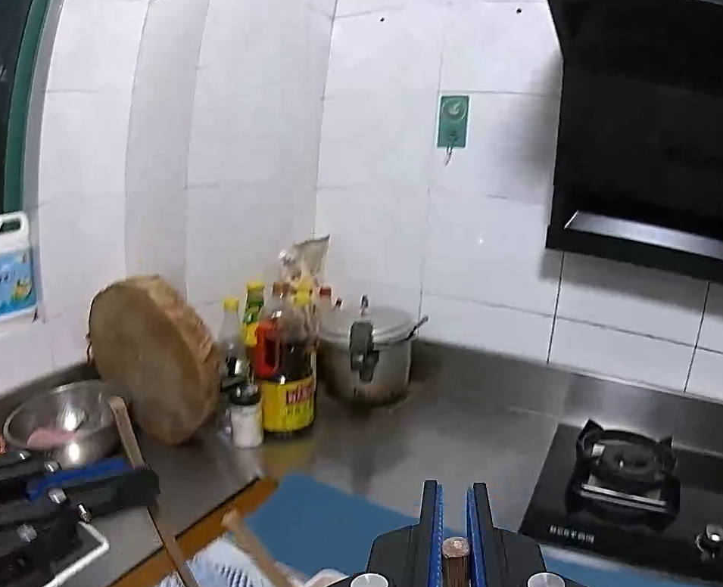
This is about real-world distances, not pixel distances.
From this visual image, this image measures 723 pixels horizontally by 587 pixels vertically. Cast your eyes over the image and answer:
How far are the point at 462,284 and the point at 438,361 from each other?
0.196m

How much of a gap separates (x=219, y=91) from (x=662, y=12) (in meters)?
0.826

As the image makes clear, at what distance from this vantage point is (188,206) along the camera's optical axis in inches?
35.19

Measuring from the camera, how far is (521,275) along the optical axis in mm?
995

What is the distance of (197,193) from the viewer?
0.907 m

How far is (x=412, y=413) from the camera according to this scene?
0.982 m

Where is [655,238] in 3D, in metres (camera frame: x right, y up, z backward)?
(0.568, 0.132, -0.786)

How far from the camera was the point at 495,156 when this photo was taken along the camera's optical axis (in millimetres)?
988

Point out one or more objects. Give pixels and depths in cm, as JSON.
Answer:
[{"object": "round chopping block", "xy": [154, 356], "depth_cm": 79.4}, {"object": "pot", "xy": [367, 349], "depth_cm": 88.1}, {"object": "gas hob", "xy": [707, 507], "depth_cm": 59.0}, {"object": "steel bowl", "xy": [56, 425], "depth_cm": 79.9}]

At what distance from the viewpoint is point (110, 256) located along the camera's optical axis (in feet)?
3.290

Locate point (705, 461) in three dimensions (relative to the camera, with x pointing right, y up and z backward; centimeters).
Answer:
(71.6, -33.2, -73.5)

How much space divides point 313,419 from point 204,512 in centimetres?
35.1

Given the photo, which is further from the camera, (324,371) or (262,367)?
(324,371)

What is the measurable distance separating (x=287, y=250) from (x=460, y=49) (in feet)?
2.076

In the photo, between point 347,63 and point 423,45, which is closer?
point 423,45

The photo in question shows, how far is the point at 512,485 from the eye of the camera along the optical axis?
2.340 feet

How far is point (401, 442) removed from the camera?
34.06 inches

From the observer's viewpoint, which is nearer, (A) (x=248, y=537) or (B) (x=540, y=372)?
(A) (x=248, y=537)
